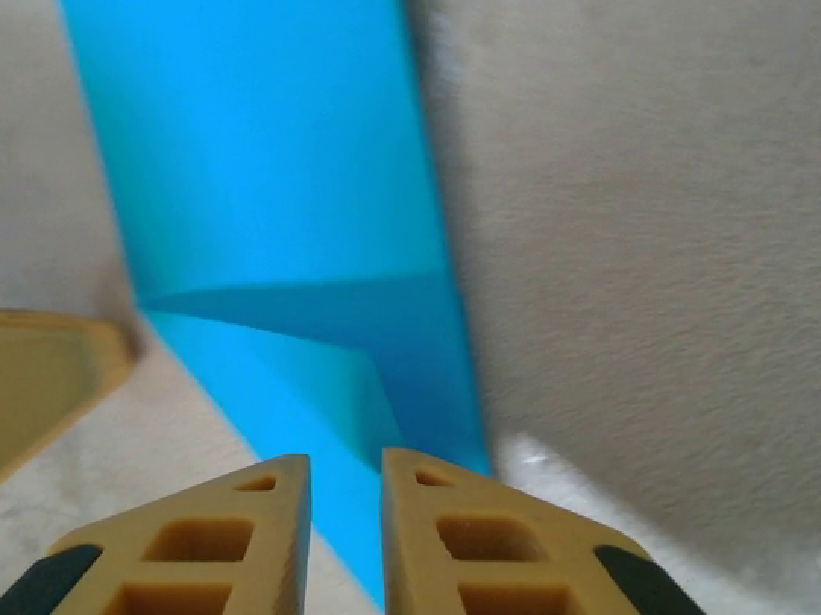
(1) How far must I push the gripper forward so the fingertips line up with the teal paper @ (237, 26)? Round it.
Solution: approximately 6cm
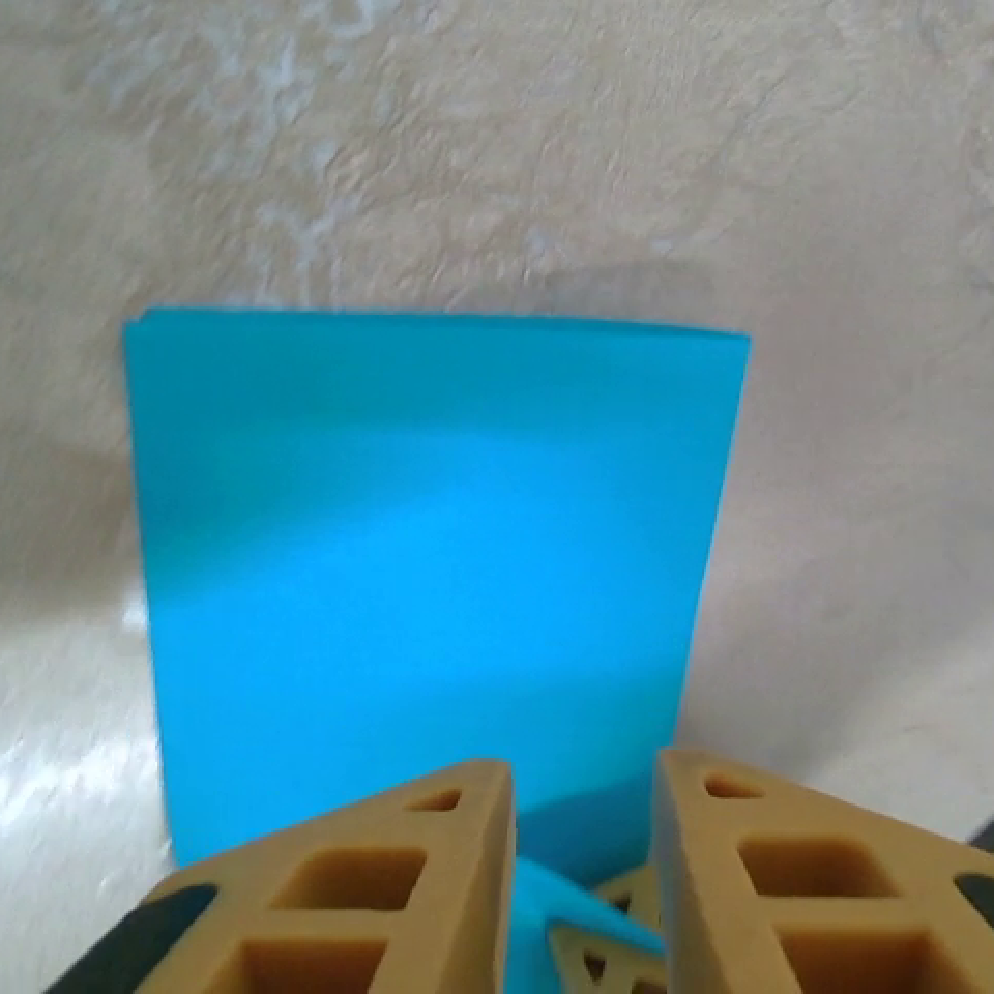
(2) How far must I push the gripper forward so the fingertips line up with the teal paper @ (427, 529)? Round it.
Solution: approximately 4cm
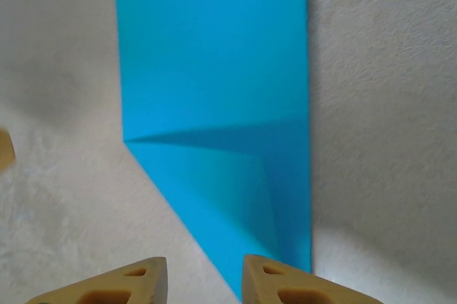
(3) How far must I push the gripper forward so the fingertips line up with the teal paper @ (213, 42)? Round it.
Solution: approximately 7cm
